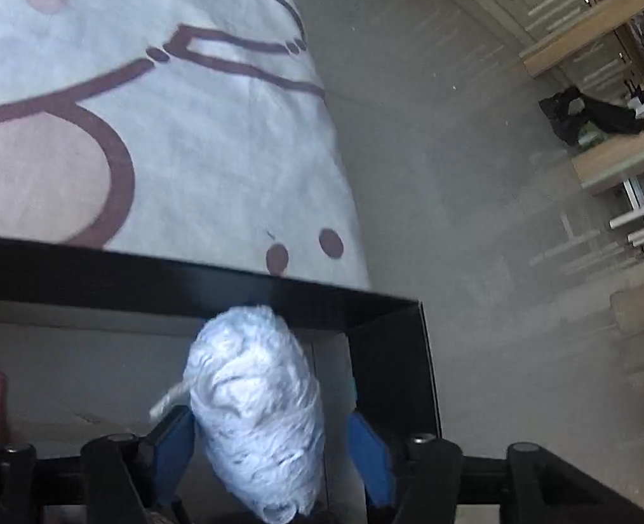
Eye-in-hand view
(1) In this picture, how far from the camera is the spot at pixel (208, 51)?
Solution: 0.302 meters
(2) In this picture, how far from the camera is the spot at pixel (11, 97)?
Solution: 0.194 meters
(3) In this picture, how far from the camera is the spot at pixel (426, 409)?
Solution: 0.200 meters
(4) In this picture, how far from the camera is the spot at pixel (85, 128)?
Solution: 0.218 meters
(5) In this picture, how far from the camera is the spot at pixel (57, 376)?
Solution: 0.166 meters
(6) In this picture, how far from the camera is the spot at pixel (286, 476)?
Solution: 0.140 meters
